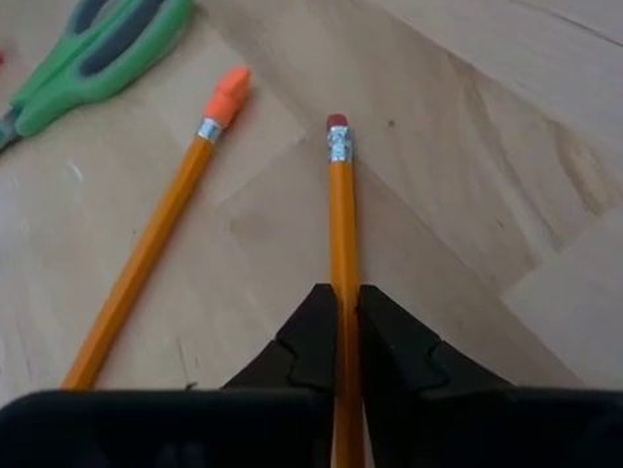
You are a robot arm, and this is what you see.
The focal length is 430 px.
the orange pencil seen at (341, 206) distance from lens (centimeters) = 12
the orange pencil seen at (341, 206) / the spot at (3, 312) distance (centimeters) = 12
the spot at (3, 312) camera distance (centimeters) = 15
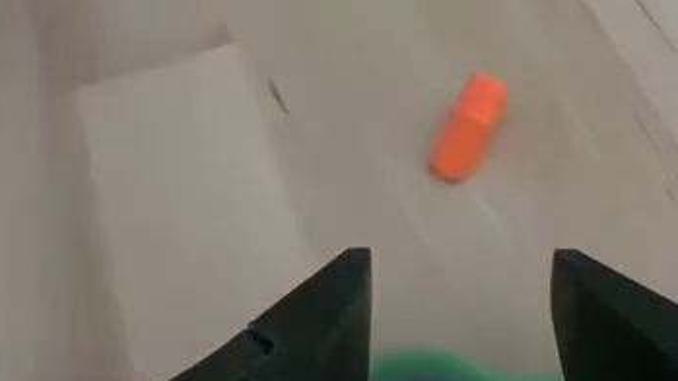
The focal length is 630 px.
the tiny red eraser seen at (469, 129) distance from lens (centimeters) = 14
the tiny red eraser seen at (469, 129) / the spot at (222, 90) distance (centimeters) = 6
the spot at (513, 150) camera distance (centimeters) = 14
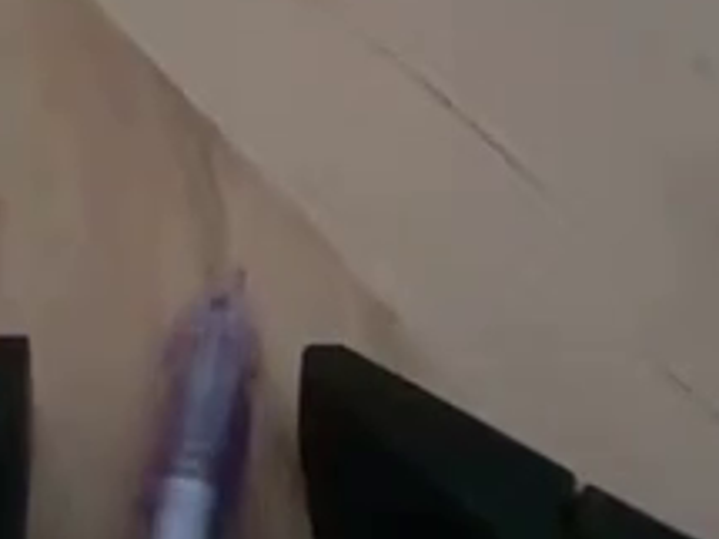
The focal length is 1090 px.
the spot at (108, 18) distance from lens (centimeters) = 14
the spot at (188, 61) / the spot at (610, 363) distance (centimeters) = 6
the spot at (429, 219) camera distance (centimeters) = 14
